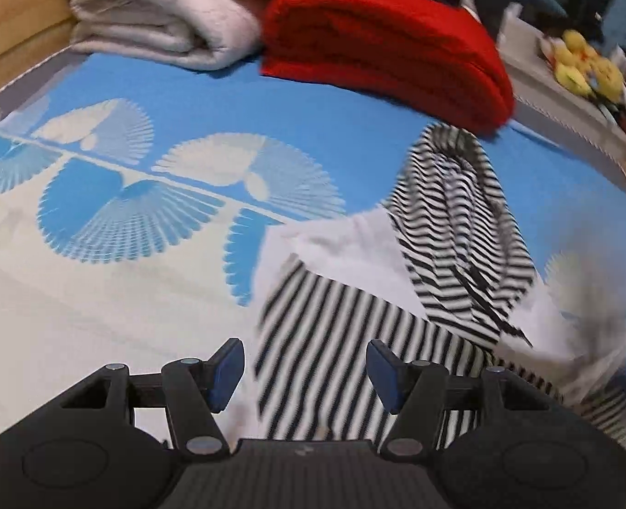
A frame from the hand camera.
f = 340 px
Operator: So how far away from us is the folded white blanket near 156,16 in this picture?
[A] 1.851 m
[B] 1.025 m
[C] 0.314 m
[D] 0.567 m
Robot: D
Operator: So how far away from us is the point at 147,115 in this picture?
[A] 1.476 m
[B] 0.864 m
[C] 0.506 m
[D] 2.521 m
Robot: C
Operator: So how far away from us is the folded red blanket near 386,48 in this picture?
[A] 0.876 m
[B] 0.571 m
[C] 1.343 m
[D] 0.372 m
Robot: B
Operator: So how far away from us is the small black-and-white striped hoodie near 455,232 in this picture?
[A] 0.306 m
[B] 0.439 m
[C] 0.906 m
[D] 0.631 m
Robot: B
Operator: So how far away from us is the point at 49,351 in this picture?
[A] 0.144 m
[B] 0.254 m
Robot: B
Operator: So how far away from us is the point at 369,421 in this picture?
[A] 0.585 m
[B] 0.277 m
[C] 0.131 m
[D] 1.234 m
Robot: B
